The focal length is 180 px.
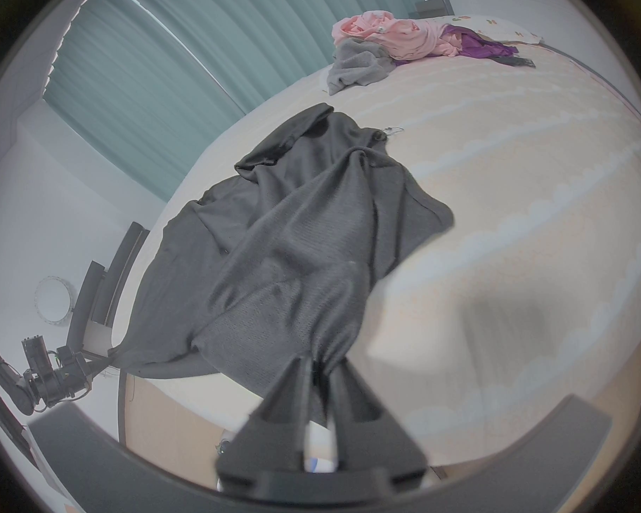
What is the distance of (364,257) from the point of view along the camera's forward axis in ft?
0.312

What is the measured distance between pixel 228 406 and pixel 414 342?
14.5 cm

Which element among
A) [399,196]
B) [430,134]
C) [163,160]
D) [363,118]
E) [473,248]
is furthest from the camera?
[163,160]

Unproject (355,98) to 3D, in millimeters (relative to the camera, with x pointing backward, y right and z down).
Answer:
(-252, 61, -271)

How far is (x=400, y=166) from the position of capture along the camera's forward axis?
11.8cm

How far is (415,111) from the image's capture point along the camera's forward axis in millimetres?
164

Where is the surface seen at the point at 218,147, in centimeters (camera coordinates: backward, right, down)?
(-74.5, -50.3, -54.5)

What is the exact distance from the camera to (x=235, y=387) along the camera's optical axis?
113 millimetres

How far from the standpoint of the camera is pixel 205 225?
0.249 meters

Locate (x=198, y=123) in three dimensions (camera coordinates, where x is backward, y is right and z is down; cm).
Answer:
(-121.1, -108.6, -120.3)

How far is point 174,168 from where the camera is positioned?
155.7 centimetres

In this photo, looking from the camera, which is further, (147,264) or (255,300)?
(147,264)

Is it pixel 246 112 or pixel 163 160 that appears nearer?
pixel 246 112

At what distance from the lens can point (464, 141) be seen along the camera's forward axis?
11.7 centimetres

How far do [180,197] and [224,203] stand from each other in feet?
1.818

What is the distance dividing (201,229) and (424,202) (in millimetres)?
302

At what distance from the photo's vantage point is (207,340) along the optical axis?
112 mm

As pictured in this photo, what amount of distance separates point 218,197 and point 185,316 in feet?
0.672

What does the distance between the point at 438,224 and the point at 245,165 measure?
26.8cm

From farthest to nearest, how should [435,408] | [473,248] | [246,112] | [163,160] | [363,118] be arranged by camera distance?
[163,160] > [246,112] > [363,118] > [473,248] > [435,408]

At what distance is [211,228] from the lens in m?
0.227

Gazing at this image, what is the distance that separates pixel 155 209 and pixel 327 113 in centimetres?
264.7

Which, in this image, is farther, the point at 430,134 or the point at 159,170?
the point at 159,170
